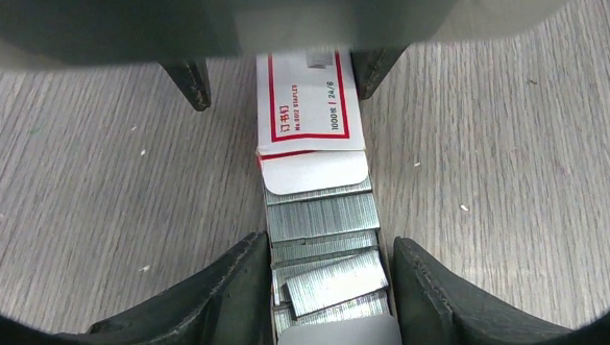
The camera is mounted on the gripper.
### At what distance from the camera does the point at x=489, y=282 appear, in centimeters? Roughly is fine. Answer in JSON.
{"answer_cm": 14}

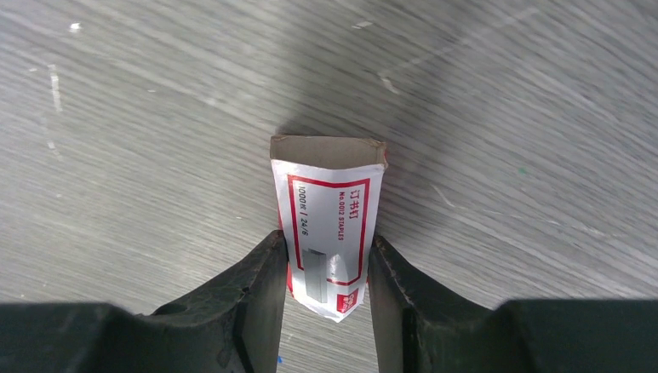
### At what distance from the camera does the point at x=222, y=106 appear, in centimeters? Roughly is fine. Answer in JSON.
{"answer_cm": 12}

